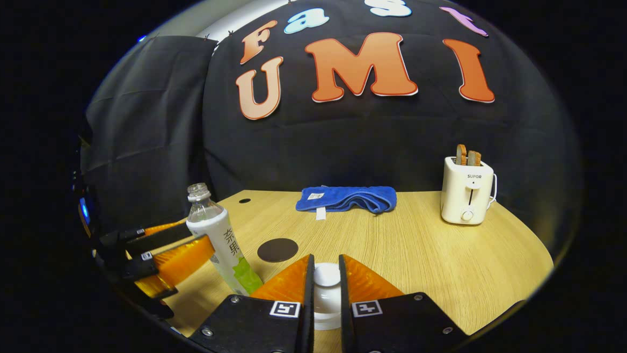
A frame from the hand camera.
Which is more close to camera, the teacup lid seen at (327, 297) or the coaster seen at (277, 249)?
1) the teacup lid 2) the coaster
1
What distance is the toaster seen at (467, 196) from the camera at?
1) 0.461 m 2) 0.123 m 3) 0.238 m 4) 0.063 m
3
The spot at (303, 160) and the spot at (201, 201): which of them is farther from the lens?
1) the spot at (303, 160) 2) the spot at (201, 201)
1
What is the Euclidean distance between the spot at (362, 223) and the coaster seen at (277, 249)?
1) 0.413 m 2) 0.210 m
2
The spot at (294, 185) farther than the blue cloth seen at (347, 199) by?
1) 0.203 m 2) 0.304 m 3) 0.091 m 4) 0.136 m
1
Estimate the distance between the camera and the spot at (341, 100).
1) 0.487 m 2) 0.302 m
1
